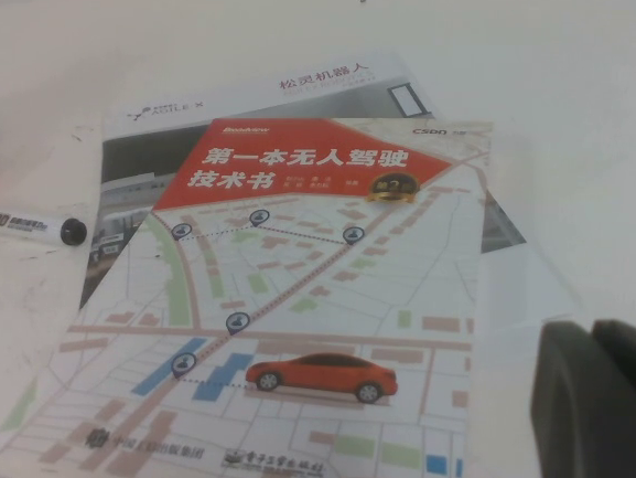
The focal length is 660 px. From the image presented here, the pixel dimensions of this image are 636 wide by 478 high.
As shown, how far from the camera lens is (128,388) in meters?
0.281

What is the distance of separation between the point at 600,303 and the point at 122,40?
470 millimetres

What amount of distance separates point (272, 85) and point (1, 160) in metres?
0.196

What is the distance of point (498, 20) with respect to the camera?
522 millimetres

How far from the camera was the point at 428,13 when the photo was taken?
1.801 ft

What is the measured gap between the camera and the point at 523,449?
0.802ft

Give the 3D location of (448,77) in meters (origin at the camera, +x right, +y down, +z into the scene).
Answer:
(0.090, -0.112, 0.464)

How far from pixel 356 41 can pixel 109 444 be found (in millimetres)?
373

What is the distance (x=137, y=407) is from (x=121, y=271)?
0.089 meters

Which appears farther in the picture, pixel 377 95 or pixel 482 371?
pixel 377 95

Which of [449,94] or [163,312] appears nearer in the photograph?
[163,312]

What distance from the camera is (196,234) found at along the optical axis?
34.9 centimetres

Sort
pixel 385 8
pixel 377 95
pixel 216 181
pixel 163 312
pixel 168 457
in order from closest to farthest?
1. pixel 168 457
2. pixel 163 312
3. pixel 216 181
4. pixel 377 95
5. pixel 385 8

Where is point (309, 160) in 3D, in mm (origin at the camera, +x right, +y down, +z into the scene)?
(-5, -45, 379)

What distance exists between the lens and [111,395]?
0.279 m

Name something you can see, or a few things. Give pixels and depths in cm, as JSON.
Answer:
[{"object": "map-cover book", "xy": [297, 317], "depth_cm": 29.7}]

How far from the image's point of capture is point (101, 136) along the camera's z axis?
47.0 centimetres

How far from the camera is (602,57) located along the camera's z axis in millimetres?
454
